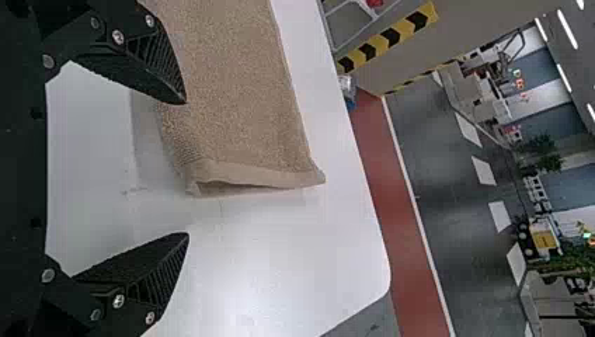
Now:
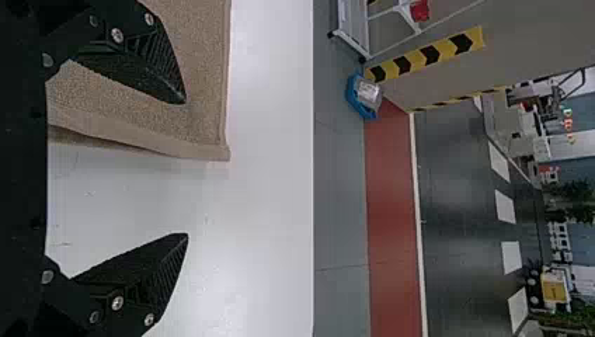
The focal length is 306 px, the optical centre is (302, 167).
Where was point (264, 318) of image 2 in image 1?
[354, 256]
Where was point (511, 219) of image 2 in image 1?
[491, 181]
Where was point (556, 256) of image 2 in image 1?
[537, 207]
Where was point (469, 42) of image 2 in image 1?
[424, 18]
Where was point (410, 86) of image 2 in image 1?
[378, 70]
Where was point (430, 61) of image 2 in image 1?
[392, 42]
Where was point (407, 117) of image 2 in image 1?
[380, 101]
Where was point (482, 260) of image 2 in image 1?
[475, 223]
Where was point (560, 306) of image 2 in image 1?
[553, 252]
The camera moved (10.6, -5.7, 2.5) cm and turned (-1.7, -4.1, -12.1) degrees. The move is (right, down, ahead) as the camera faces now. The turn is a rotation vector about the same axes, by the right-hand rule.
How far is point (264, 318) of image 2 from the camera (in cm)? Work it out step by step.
Same point in image 1: (354, 256)
Lens distortion: small
Corrected for the turn = (354, 256) rotated by (1.7, 4.1, 12.1) degrees = (357, 259)
Disparity in x = 357 - 264 = 93 px
Pixels from centre = 357 - 302 = 55 px
Depth = (focal length * move right - pixels from centre * move ahead) / disparity = (306 * 10.6 - 55 * 2.5) / 93 = (3243.6 - 137.5) / 93 = 3106.1 / 93 = 33.4 cm
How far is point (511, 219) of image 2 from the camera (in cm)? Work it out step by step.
Same point in image 1: (491, 181)
Lens distortion: small
Corrected for the turn = (491, 181) rotated by (1.7, 4.1, 12.1) degrees = (515, 216)
Disparity in x = 515 - 511 = 4 px, too small to triangulate
Depth by eye ~ 636.3 cm
